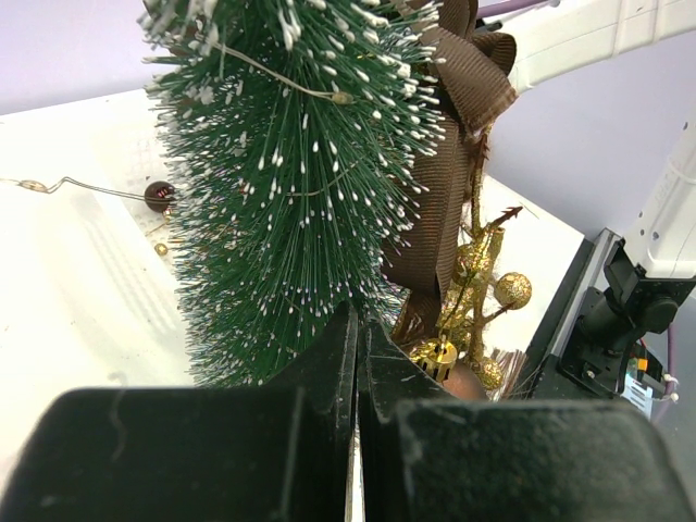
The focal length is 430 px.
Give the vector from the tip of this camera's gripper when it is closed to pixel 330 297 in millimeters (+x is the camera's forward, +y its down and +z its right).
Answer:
(-4, -7, -9)

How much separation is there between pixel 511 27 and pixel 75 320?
0.44 meters

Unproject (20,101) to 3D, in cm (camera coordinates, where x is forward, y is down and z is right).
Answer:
(57.2, -21.8, -45.4)

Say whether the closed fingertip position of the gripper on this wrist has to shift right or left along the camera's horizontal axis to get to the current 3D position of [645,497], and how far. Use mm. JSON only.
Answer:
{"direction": "right", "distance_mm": 19}

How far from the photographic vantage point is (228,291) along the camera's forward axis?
0.16 meters

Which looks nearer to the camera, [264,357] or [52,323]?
[264,357]

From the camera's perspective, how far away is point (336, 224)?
0.13 metres

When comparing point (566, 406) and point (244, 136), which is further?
point (244, 136)

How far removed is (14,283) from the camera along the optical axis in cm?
39.4

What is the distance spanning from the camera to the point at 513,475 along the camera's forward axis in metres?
0.03

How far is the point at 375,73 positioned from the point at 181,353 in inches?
13.80

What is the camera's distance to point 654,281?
452 millimetres

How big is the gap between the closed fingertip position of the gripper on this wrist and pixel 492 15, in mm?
285

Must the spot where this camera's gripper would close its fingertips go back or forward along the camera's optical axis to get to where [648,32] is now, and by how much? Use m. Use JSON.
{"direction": "forward", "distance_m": 0.153}

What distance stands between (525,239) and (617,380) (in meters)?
0.26

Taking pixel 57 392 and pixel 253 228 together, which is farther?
pixel 57 392

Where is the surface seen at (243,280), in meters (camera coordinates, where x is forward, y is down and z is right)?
(0.155, 0.007, -0.040)

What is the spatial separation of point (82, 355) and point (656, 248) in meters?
0.56

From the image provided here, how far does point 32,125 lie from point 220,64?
0.60 m

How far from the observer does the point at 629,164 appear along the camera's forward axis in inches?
28.39

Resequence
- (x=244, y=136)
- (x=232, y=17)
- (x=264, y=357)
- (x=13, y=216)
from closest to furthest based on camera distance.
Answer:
(x=232, y=17), (x=244, y=136), (x=264, y=357), (x=13, y=216)

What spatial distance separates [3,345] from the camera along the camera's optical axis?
1.157ft

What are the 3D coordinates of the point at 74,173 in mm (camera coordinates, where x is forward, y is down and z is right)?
(513, -108, -341)

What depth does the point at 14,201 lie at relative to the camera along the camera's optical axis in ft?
1.51

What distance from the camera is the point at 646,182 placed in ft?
2.36

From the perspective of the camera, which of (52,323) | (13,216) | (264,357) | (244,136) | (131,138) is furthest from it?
(131,138)

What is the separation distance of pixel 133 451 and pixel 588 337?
614 mm
